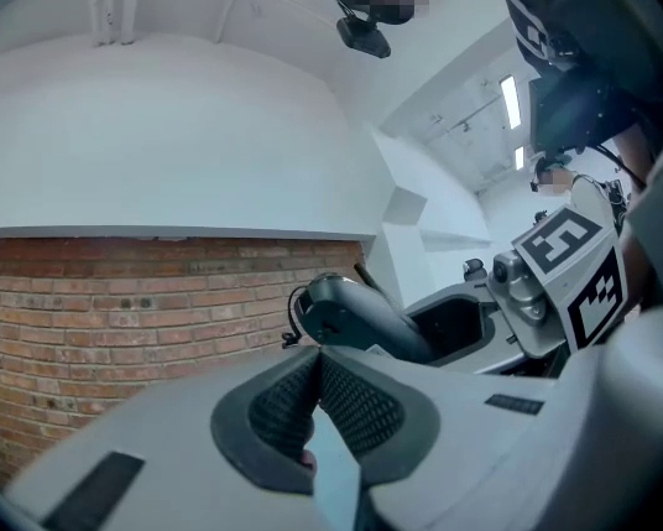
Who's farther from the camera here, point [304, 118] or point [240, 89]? point [304, 118]
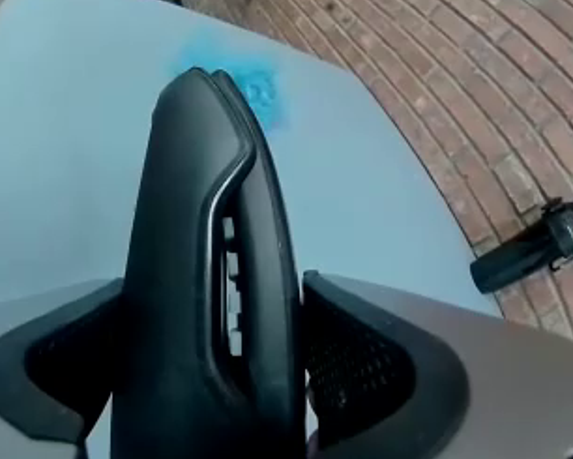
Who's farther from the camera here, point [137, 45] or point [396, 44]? point [396, 44]
